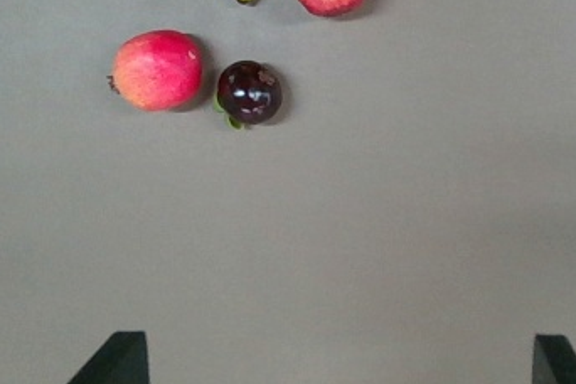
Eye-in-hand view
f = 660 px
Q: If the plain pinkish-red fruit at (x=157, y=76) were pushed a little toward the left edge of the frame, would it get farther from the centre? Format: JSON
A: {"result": "yes"}
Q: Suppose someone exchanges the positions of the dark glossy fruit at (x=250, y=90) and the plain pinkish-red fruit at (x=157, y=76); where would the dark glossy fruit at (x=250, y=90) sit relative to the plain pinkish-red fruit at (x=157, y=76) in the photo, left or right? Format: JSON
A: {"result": "left"}
